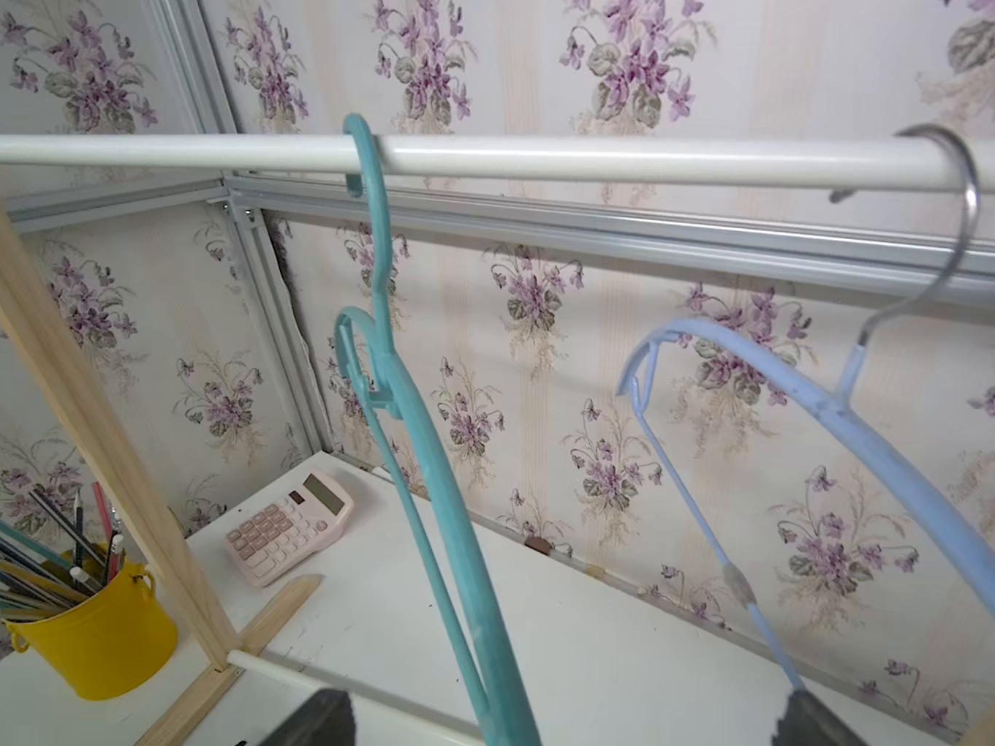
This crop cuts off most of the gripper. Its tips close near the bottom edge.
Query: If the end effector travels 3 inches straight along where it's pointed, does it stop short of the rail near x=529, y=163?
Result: Yes
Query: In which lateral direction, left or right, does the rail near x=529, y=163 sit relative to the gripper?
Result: Relative to the gripper, the rail near x=529, y=163 is on the left.
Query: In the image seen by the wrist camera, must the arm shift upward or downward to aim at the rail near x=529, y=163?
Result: Judging by the wrist camera, the tool tip reaches alignment with the rail near x=529, y=163 by moving up.
